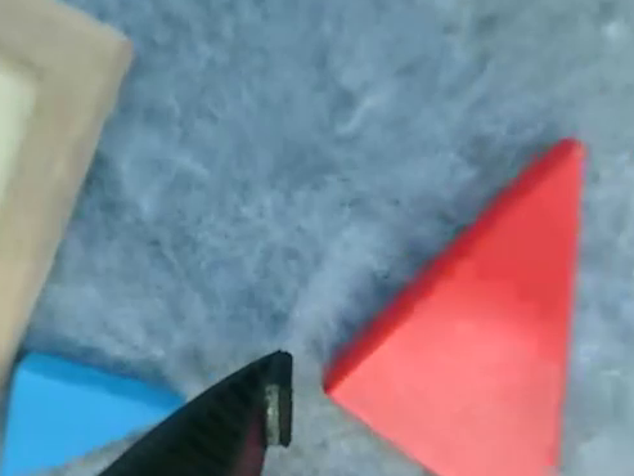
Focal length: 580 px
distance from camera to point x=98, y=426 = 12.1cm
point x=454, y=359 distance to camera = 11.2cm
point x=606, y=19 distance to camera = 9.9cm
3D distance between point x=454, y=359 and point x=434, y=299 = 1.4cm
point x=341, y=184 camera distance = 11.0cm
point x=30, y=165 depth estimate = 10.2cm
